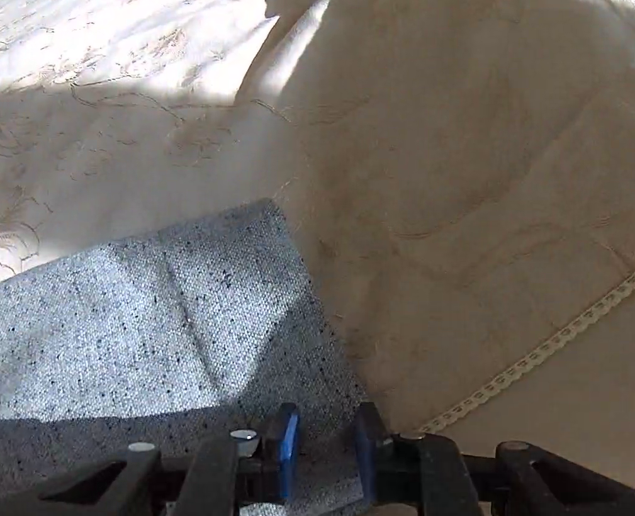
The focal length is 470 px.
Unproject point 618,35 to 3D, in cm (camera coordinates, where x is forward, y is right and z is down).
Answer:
(16.4, 13.4, -10.5)

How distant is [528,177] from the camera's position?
0.18 meters

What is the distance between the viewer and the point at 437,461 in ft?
0.27

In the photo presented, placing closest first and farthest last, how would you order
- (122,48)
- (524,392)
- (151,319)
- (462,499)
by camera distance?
(462,499)
(524,392)
(151,319)
(122,48)

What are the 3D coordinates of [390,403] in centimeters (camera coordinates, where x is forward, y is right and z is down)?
(15.5, 2.5, 5.0)

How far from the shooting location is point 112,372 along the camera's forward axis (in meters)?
0.17

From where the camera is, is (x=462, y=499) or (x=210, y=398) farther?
(x=210, y=398)

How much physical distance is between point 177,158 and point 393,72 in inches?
5.11

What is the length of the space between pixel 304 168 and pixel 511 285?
12.8 centimetres

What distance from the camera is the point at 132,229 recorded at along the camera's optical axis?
0.729 feet

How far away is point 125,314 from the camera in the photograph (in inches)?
7.15

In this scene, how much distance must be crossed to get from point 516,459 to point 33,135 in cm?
32.1

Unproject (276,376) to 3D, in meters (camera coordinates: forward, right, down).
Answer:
(0.169, -0.015, 0.043)

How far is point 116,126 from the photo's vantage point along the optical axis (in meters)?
0.27

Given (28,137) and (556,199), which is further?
(28,137)

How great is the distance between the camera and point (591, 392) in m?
0.12

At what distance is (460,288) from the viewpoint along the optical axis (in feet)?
0.56

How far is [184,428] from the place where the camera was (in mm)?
159

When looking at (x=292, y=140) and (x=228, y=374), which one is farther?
(x=292, y=140)

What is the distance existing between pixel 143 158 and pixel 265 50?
12.0 cm

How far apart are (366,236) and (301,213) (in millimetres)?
35

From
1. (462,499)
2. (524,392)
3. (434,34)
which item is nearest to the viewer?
(462,499)

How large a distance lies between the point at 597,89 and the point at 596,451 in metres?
0.14
